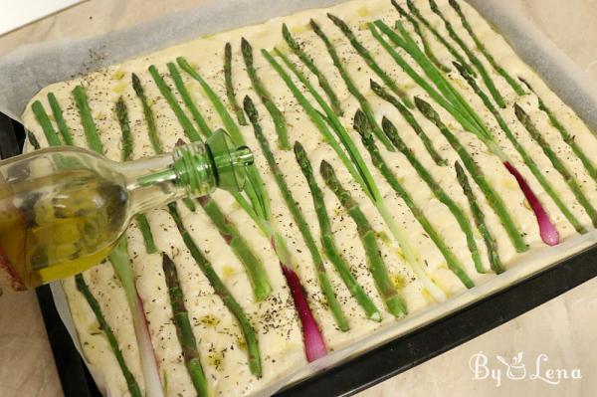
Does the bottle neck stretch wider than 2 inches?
no
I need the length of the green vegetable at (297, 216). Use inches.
My estimate is 7.7 inches.
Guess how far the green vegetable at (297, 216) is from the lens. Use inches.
Close to 30.6 inches.
